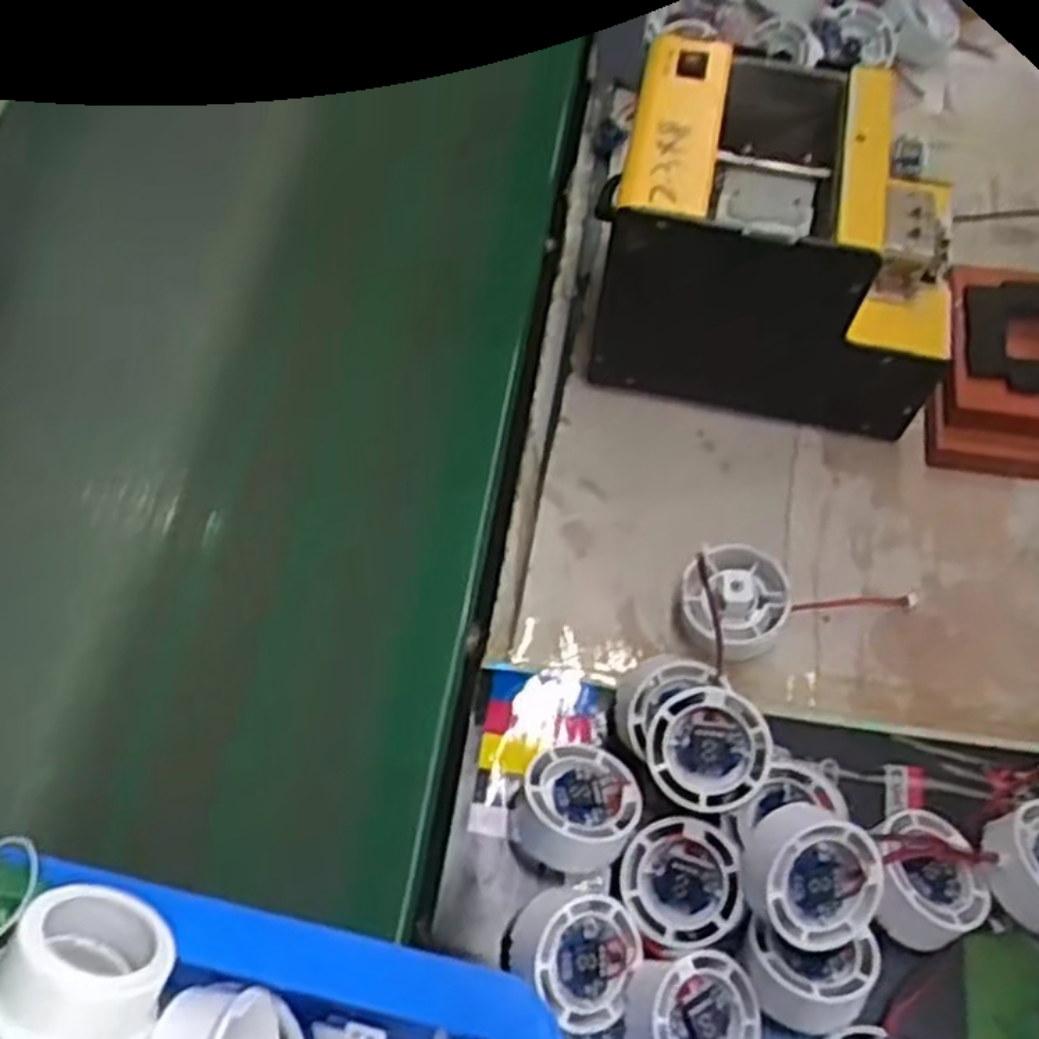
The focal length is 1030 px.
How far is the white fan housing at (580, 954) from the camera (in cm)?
43.8
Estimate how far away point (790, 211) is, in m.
0.505
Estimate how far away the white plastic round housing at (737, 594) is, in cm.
52.8
